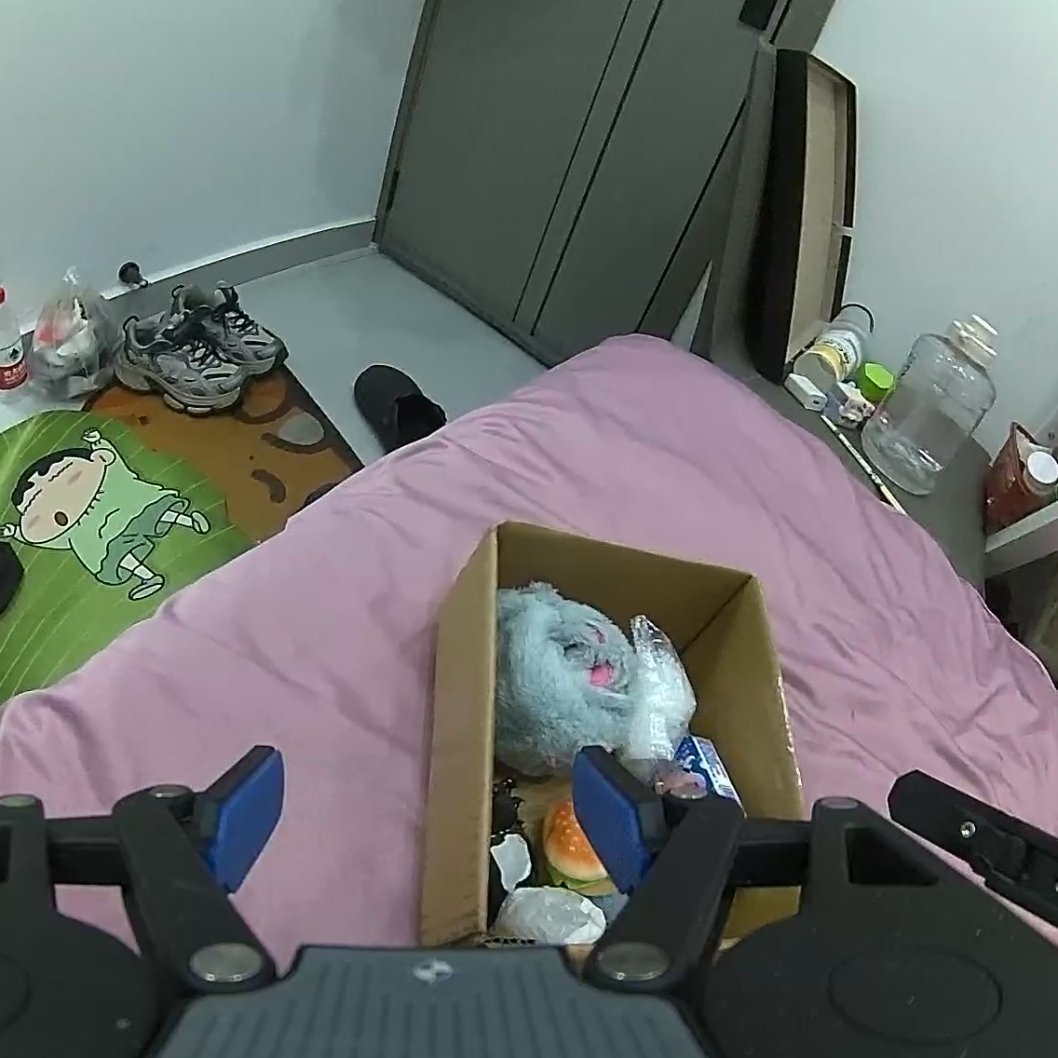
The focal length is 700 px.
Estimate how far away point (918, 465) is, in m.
0.631
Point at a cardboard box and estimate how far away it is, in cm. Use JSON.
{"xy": [709, 609], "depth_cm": 36.1}
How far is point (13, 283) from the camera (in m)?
0.924
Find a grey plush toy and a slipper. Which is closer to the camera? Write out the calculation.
Grey plush toy: at (564, 664), depth ≈ 31.3 cm
Slipper: at (399, 412), depth ≈ 110.5 cm
Comparison: 31.3 < 110.5
Closer to the camera: grey plush toy
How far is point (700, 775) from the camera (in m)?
0.305
